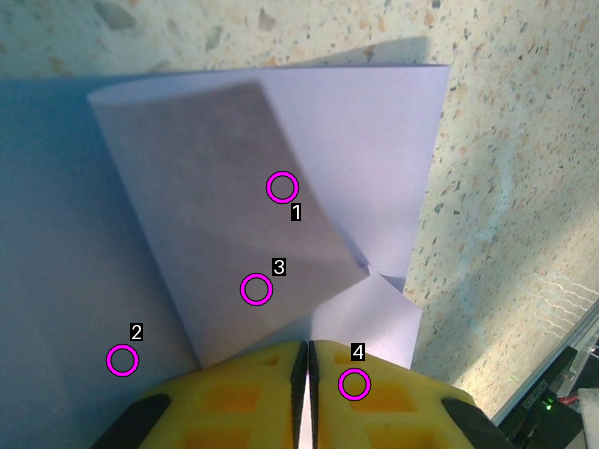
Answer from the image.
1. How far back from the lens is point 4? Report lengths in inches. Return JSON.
{"result_in": 2.6}
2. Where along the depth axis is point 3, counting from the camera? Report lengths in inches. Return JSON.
{"result_in": 2.9}
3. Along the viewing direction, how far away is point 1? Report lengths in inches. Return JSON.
{"result_in": 2.7}
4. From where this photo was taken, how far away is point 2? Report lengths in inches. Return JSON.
{"result_in": 2.4}
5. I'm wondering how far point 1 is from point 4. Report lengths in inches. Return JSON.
{"result_in": 1.5}
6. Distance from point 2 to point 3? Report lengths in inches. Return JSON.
{"result_in": 1.1}
